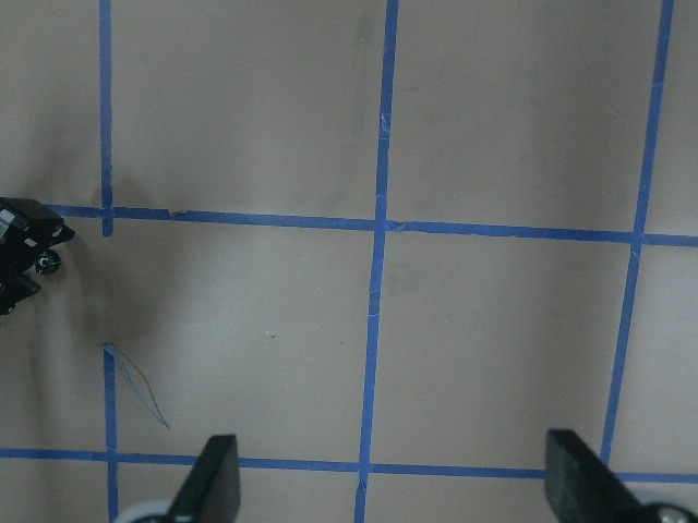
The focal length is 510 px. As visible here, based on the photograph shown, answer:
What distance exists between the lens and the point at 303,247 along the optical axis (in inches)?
18.26

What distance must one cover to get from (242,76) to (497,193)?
0.247m

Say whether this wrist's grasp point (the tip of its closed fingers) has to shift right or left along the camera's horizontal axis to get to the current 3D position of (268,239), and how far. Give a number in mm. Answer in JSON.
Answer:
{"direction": "left", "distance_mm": 87}

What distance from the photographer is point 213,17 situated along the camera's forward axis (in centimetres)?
42.9

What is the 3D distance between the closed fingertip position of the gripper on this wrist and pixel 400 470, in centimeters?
37.6

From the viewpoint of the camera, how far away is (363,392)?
0.488m

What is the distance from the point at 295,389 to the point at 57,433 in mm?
236

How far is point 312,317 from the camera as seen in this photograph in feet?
1.558

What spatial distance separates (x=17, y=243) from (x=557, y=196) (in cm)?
43.8

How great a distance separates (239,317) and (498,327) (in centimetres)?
24.4

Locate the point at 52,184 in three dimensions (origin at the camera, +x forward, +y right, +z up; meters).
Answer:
(0.450, -0.265, 0.068)

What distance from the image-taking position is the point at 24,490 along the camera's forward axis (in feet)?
1.640

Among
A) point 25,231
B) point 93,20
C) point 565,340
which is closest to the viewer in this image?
point 25,231

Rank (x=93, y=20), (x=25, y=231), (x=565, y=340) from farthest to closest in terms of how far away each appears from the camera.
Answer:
(x=565, y=340), (x=93, y=20), (x=25, y=231)

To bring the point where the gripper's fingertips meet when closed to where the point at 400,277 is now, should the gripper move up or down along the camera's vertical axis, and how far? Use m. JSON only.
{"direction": "up", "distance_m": 0.043}

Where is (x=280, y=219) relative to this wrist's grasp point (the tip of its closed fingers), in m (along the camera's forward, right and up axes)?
(0.299, -0.076, 0.096)

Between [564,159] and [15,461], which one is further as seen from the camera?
[15,461]

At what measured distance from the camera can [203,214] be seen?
0.457m

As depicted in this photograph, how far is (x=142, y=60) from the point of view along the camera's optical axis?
0.433 meters

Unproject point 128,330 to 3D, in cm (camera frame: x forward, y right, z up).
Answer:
(47.4, -20.9, -6.5)

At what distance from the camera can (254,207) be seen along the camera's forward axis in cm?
45.7

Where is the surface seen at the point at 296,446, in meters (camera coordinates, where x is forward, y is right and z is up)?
(0.497, -0.054, -0.181)

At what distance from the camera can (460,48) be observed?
43.6cm

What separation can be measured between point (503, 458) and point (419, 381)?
117 mm

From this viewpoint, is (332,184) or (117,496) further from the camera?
(117,496)

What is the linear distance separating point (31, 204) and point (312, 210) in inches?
8.68
